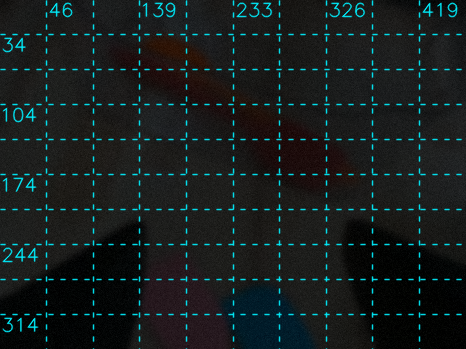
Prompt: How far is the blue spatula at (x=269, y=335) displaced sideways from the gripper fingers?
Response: right 1.9 centimetres

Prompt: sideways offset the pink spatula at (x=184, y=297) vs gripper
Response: left 2.9 centimetres

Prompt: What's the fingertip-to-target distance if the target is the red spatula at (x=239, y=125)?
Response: around 16.3 centimetres

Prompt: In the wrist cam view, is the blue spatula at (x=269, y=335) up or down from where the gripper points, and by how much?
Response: down 11.2 centimetres

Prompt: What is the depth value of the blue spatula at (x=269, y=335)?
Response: around 23.2 centimetres

